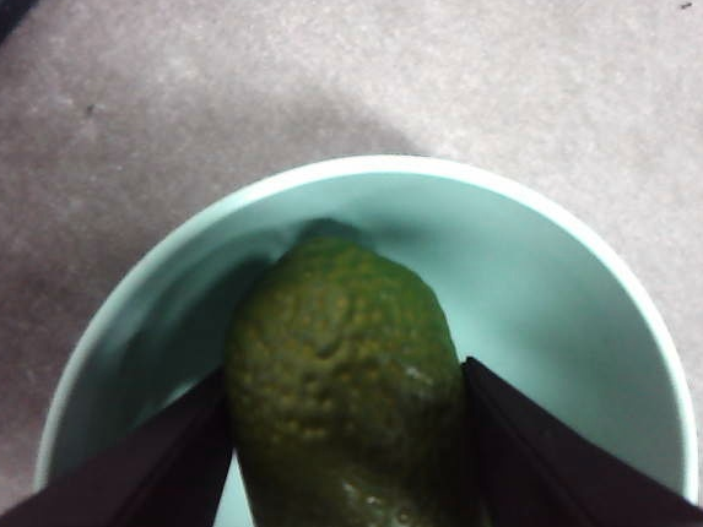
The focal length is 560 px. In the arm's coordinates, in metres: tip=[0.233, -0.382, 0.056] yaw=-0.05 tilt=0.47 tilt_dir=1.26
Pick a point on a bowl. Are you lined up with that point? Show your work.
Bowl: at (536, 295)
Where the gripper would land: (355, 375)
Error right in the picture ~ 0.042 m
Error up in the picture ~ 0.017 m
Picture right, in the arm's axes = (cos(yaw), sin(yaw)) = (cos(-0.05), sin(-0.05)) = (0.999, -0.050)
Picture up, in the arm's axes = (-sin(yaw), cos(yaw)) = (0.050, 0.999)
Move = error right * picture right + error up * picture up = 0.042 * (0.999, -0.050) + 0.017 * (0.050, 0.999) = (0.043, 0.015) m
Target = tip + move = (0.233, -0.382) + (0.043, 0.015) = (0.276, -0.367) m
Distance to move = sqrt(0.043**2 + 0.015**2) = 0.046 m
Lined up (within 0.02 m)? 0.046 >= 0.02, so no
